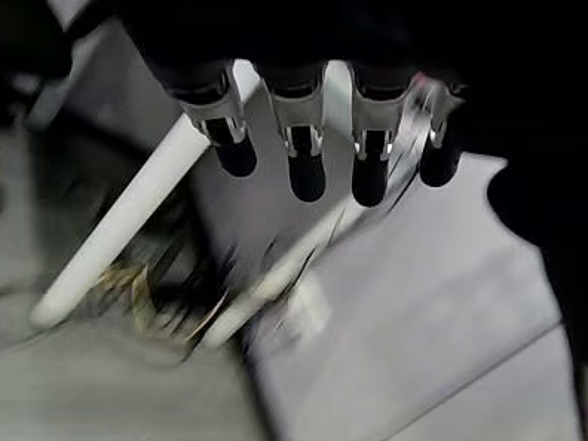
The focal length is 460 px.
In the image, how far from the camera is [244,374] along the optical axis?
106.6 centimetres

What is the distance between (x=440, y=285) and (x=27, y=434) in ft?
2.303

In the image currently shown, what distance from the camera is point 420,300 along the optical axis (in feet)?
2.729

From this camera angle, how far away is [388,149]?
0.521ft

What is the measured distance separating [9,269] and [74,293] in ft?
0.537

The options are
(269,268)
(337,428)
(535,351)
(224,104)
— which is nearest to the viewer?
(224,104)

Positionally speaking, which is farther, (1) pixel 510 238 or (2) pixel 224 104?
(1) pixel 510 238

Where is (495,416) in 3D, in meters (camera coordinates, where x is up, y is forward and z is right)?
(-0.311, 0.681, 0.317)

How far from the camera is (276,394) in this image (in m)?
0.971

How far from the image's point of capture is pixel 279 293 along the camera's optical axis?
3.307 feet

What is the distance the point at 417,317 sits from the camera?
0.824 meters

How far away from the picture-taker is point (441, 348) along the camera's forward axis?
0.773 metres

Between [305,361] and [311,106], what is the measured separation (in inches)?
34.39

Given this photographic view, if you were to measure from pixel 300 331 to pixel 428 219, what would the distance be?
1.183 feet

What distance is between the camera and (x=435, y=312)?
805 millimetres

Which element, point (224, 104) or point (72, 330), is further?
point (72, 330)

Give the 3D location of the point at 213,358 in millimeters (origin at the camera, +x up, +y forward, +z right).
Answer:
(-322, 1073, -186)

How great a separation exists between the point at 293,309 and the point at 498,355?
45.1 centimetres

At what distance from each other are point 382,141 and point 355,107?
0.62 inches

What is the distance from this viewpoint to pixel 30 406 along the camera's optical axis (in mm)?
751

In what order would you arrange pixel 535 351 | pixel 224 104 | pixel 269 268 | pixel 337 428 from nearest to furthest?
pixel 224 104 → pixel 535 351 → pixel 337 428 → pixel 269 268

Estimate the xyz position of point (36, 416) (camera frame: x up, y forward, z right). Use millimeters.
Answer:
(-307, 746, -397)
